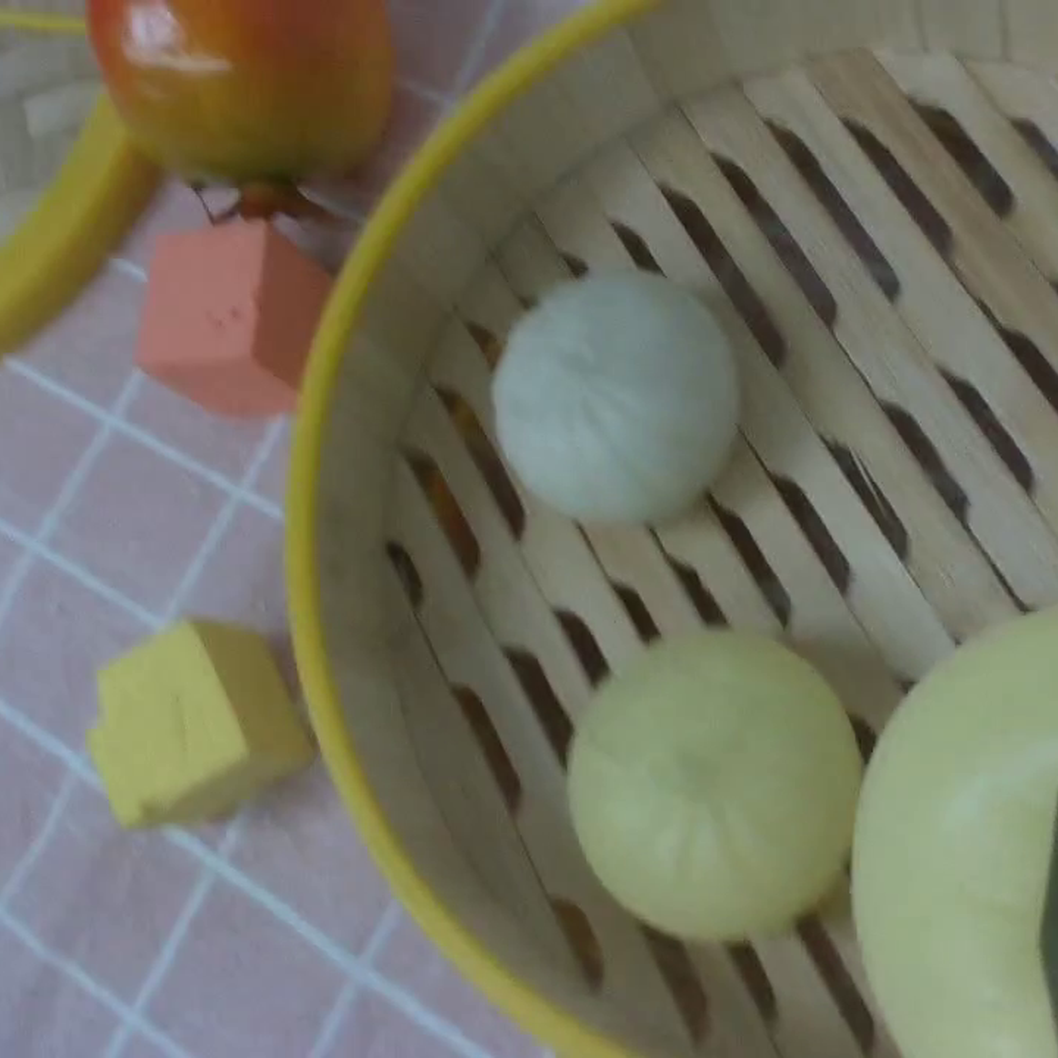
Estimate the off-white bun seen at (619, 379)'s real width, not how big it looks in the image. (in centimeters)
About 5.3 cm, judging by the image.
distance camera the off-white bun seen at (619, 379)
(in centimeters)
About 28.2 cm.
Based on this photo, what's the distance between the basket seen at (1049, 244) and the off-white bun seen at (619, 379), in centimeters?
Around 9.8 cm.
